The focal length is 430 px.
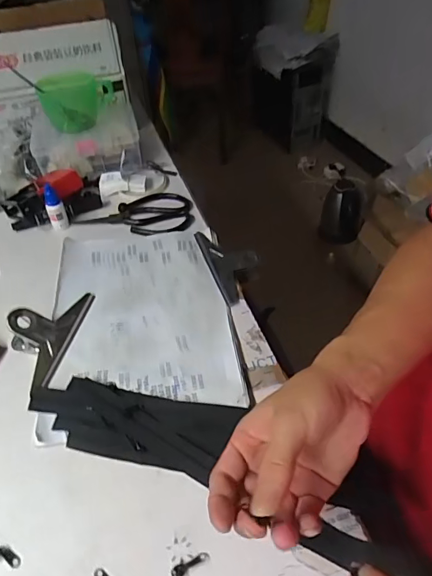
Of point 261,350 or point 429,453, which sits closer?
point 429,453

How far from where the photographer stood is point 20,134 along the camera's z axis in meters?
0.78

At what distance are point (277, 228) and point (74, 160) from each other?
1.44 meters

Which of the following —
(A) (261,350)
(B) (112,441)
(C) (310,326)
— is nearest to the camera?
(B) (112,441)

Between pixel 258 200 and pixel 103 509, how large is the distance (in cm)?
185.8

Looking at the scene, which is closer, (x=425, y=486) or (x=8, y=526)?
(x=8, y=526)

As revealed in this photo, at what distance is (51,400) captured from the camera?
0.44 m

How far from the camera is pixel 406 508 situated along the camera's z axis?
16.57 inches

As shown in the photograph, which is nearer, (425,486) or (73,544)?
(73,544)

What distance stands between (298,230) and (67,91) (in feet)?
4.92

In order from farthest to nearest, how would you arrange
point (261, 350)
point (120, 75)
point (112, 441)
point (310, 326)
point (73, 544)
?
point (310, 326)
point (120, 75)
point (261, 350)
point (112, 441)
point (73, 544)

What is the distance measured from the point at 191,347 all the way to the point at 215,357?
1.35 inches

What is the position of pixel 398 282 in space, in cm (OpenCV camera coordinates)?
(16.3, -0.5, 38.5)

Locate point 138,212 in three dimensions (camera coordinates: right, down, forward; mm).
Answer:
(-121, -119, 675)

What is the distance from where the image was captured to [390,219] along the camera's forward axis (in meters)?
1.40

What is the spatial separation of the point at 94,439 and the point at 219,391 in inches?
5.08

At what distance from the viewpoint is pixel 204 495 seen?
37.9 centimetres

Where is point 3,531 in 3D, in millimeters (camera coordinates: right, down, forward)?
(-182, 209, 368)

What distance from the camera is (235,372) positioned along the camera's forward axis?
1.494ft

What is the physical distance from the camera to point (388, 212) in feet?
4.63

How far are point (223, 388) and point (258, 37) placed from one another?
2.36 metres

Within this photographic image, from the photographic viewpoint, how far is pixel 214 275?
56.7 cm

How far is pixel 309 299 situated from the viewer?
2.00 meters
